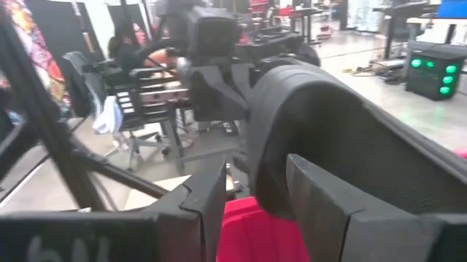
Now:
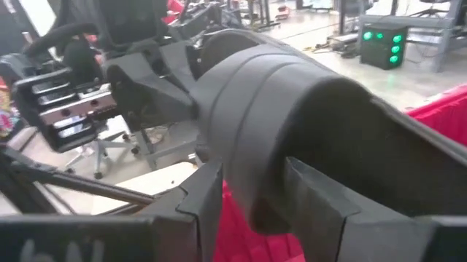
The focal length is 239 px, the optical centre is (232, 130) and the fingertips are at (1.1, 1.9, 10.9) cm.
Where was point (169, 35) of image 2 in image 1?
[237, 56]
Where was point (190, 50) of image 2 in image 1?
[252, 71]
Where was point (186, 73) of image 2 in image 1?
[247, 87]
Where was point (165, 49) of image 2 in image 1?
[234, 66]
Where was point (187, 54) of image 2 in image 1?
[249, 74]
